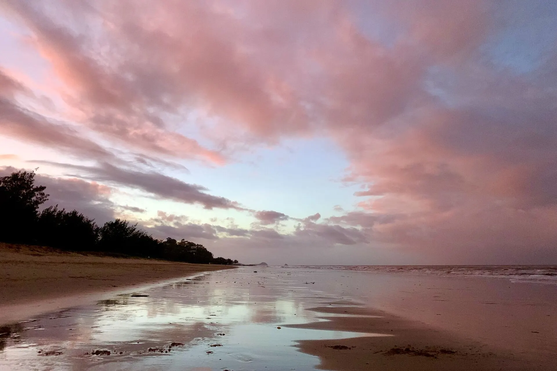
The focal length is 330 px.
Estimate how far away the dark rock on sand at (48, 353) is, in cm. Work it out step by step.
Endpoints: (37, 352), (62, 352)
True size ~ 35.0 cm
Size in pixels = 62 - 37 = 25 px
Depth = focal length * true size / size in pixels = 330 * 35.0 / 25 = 462.0 cm
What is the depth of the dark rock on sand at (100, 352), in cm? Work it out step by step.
Endpoints: (90, 352), (110, 352)
True size ~ 29.2 cm
Size in pixels = 110 - 90 = 20 px
Depth = focal length * true size / size in pixels = 330 * 29.2 / 20 = 481.8 cm
